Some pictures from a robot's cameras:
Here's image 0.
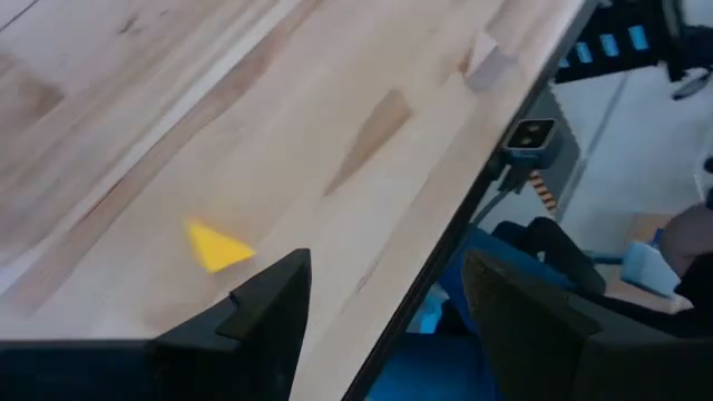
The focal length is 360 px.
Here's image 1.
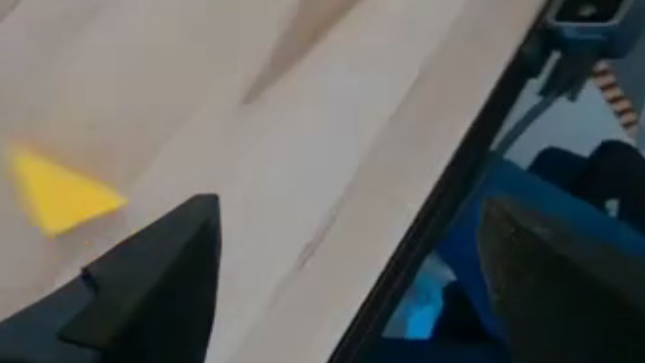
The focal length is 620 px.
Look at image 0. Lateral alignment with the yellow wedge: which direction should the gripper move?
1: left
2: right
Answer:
1
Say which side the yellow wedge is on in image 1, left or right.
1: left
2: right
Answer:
1
